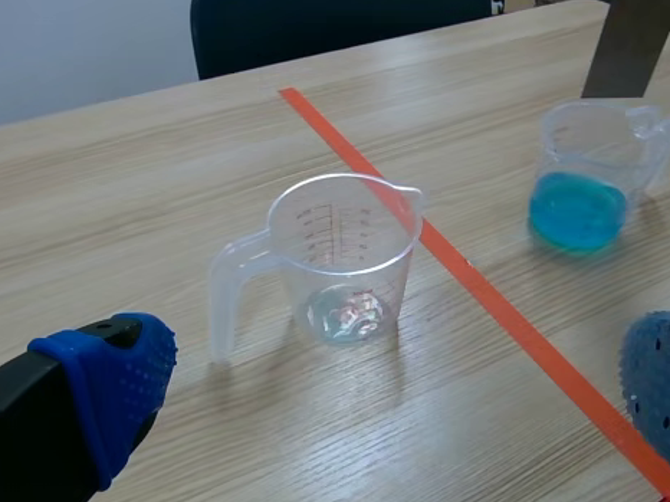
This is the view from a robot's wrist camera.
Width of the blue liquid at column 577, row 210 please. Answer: approx. 71mm
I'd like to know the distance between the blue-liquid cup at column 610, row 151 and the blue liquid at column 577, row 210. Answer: approx. 75mm
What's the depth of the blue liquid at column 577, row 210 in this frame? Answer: approx. 432mm
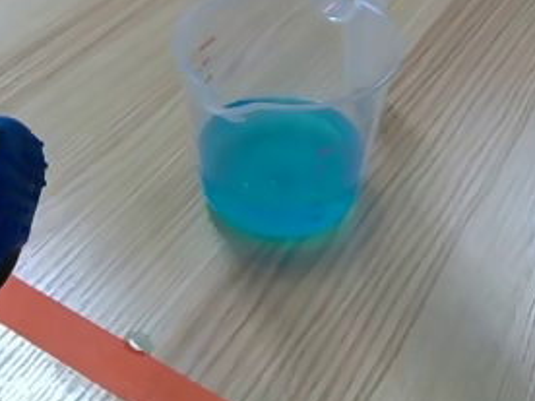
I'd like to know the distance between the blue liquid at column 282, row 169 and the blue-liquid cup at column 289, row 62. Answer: approx. 74mm
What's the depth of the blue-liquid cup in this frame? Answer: approx. 371mm
